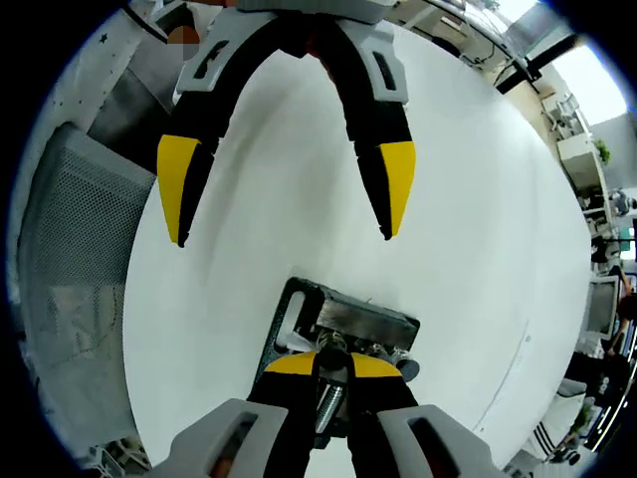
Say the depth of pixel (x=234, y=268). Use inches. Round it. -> Around 7 in.
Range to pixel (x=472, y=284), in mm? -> Close to 210 mm.
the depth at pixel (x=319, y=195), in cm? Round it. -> About 19 cm.
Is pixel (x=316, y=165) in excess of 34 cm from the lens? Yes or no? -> no
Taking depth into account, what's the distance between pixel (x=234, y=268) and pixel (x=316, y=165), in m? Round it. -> It comes to 0.12 m.
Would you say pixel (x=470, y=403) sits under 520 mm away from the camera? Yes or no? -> yes
